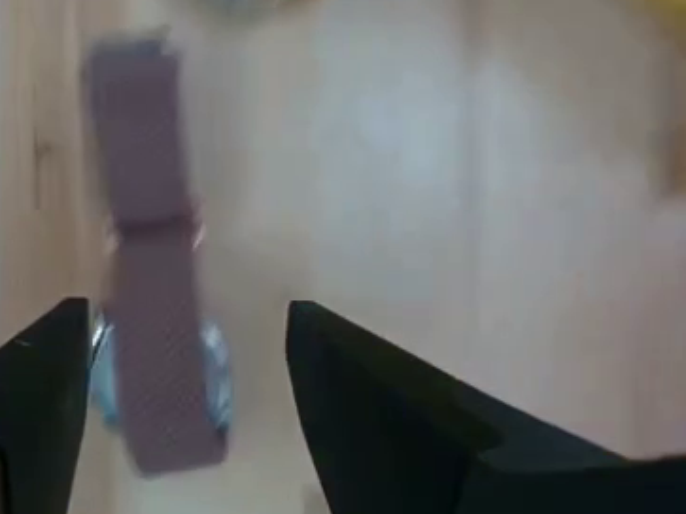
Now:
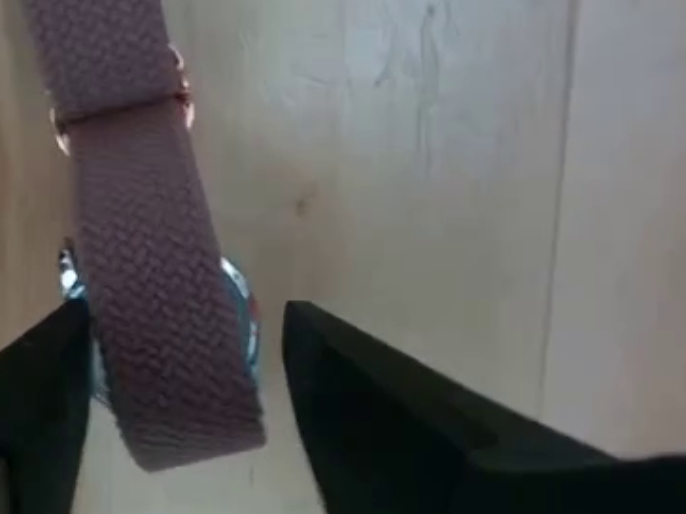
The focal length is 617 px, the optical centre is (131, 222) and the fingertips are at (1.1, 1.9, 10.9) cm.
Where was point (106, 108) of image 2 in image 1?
[145, 223]
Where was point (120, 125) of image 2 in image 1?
[151, 238]
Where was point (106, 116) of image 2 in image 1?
[144, 231]
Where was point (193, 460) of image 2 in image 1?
[178, 471]
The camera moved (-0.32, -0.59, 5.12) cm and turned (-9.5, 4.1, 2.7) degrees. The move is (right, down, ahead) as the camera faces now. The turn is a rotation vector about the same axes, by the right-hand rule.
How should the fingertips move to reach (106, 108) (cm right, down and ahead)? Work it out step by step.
Match in image 1: (145, 223)
Lens distortion: small, but the shift is too small to rely on once the turn is undone
Estimated depth ≈ 10.9 cm
Right of the camera = (x − centre x) × depth / focal length = (106 − 131) × 10.9 / 617 = -0.4 cm
Down from the camera = (y − centre y) × depth / focal length = (108 − 222) × 10.9 / 617 = -2.0 cm
Offset = (right, down, depth) − fingertips = (-0.4, -2.0, 10.9) − (1.1, 1.9, 10.9) = (-1.5, -3.9, 0.0) cm
Between the fingers? no
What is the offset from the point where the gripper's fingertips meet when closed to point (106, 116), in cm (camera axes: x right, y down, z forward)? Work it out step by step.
Match in image 1: (144, 231)
Lens distortion: small, but the shift is too small to rely on once the turn is undone
Estimated depth ≈ 10.9 cm
Right of the camera = (x − centre x) × depth / focal length = (106 − 131) × 10.9 / 617 = -0.4 cm
Down from the camera = (y − centre y) × depth / focal length = (116 − 222) × 10.9 / 617 = -1.9 cm
Offset = (right, down, depth) − fingertips = (-0.4, -1.9, 10.9) − (1.1, 1.9, 10.9) = (-1.5, -3.8, 0.0) cm
Between the fingers? no
